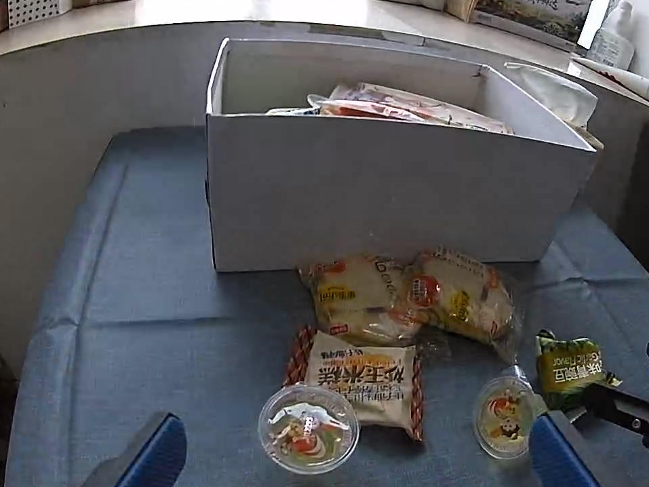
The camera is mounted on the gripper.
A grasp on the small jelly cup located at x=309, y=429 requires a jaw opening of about 4.8 centimetres.
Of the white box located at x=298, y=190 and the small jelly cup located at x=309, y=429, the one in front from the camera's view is the small jelly cup.
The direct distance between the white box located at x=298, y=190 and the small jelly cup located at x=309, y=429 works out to 14.4 centimetres.
